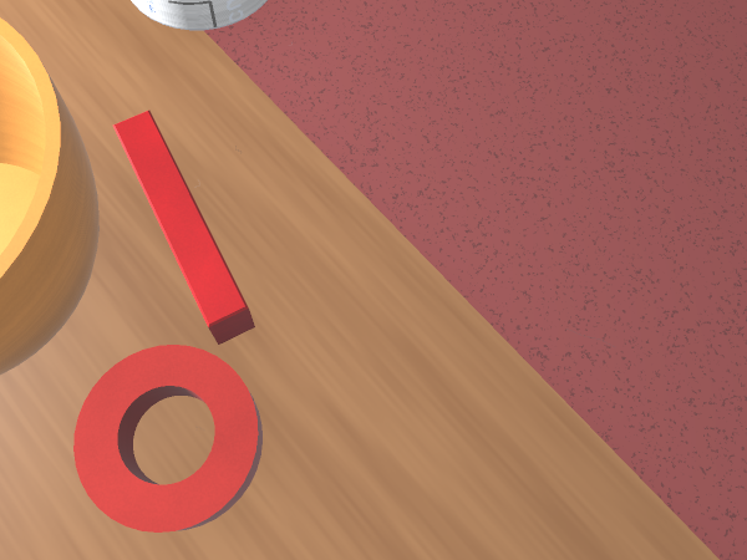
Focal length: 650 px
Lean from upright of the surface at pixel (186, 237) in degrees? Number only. 90
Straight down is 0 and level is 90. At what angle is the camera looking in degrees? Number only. 21
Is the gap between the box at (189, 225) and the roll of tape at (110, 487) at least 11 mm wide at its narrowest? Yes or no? No
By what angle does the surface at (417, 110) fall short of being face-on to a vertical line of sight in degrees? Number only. 0
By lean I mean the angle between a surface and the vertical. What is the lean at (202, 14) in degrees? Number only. 0
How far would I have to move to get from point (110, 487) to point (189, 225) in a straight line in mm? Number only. 92
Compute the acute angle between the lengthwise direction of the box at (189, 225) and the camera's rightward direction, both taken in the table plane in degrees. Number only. 61
